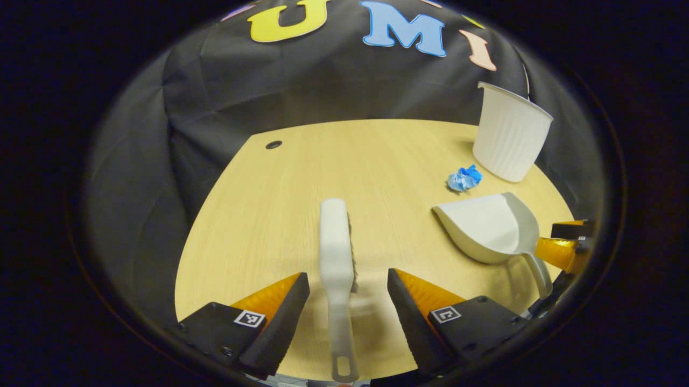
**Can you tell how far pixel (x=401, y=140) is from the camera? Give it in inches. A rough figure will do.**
18 in.

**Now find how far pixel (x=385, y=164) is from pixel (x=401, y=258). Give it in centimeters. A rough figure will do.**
~24 cm

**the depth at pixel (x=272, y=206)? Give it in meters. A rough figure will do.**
Looks like 0.31 m.

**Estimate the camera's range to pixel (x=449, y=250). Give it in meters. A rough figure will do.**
Maybe 0.21 m.

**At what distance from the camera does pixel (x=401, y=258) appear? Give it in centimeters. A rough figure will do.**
About 22 cm.

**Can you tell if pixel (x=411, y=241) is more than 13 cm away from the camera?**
yes

